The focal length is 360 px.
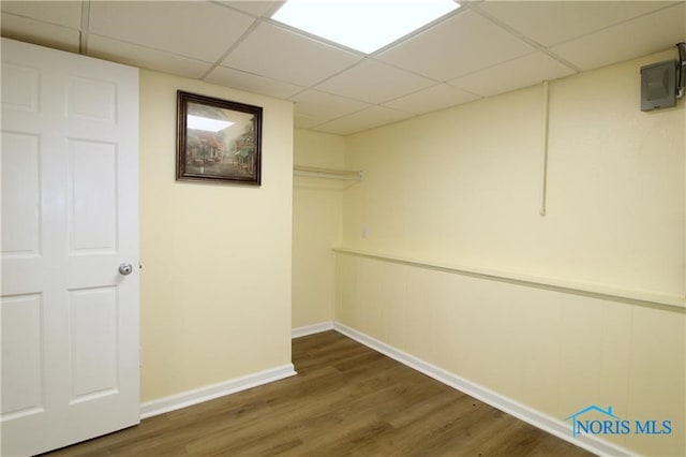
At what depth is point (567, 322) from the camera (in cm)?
228

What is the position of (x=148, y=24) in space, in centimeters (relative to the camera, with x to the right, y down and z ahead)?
(-97, -102, 177)

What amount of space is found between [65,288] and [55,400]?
64 cm

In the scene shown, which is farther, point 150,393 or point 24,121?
point 150,393

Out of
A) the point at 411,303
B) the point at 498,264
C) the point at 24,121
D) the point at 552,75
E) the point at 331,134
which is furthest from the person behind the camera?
the point at 331,134

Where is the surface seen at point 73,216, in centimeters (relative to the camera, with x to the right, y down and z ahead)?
(-156, -7, 206)

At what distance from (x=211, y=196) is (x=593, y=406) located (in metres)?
2.86

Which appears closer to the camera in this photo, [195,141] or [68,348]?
[68,348]

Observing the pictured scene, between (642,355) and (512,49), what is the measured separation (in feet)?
6.07

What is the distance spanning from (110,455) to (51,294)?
0.97 m

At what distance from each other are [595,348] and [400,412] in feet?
4.31

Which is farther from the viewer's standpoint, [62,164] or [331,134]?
[331,134]

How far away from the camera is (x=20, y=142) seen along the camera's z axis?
1.90m

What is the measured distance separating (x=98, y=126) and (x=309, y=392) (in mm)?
2325

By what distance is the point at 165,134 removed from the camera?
243 cm

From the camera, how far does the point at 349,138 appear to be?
4.23 metres

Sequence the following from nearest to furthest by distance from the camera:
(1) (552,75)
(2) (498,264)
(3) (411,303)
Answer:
1. (1) (552,75)
2. (2) (498,264)
3. (3) (411,303)

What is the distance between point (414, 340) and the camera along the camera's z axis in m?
3.30

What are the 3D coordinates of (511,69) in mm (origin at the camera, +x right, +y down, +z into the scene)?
(1063, -1002, 2242)

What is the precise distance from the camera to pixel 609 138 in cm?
216

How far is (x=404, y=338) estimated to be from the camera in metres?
3.39

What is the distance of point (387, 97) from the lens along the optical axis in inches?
111

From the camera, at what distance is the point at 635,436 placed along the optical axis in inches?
78.9
